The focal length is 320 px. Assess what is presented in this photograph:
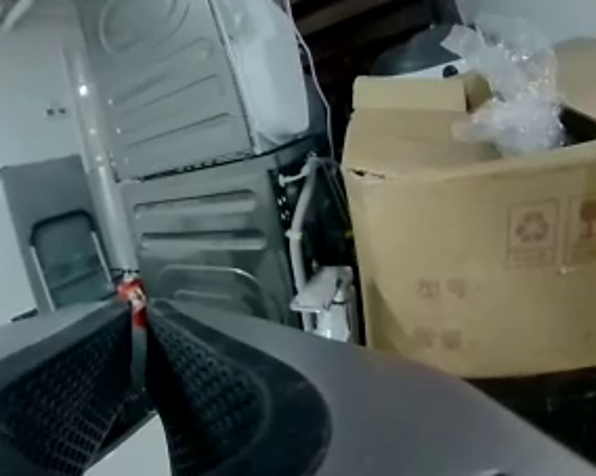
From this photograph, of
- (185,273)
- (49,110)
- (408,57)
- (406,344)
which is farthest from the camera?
(49,110)

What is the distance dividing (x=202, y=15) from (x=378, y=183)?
0.557 m

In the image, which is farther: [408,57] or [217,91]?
[408,57]

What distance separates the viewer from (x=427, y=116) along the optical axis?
0.672m

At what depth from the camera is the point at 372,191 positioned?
0.394 meters

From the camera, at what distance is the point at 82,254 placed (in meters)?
1.894

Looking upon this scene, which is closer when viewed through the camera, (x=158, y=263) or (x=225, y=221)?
(x=225, y=221)

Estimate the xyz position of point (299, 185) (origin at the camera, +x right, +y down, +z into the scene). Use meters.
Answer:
(0.005, -0.118, 0.762)

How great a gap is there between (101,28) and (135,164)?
0.440 meters

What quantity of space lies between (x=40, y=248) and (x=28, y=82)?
128.7 centimetres

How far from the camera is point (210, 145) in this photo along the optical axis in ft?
2.305

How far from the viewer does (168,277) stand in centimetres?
88.8

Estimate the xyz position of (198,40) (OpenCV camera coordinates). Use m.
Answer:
(-0.198, -0.446, 0.611)

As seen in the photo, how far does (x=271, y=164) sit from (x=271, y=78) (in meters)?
0.206

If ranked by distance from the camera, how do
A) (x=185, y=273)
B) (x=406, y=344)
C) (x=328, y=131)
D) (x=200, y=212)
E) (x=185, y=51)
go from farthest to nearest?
(x=328, y=131)
(x=185, y=273)
(x=200, y=212)
(x=185, y=51)
(x=406, y=344)

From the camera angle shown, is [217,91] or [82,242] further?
[82,242]

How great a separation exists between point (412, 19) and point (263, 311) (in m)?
1.994

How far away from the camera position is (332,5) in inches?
68.26

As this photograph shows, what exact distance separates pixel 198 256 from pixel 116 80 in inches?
21.82

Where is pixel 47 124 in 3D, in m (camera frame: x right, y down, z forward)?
(-1.786, -0.762, 1.711)

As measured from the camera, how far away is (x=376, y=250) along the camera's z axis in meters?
0.432

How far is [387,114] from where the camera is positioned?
2.291ft

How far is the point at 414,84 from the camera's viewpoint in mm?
716
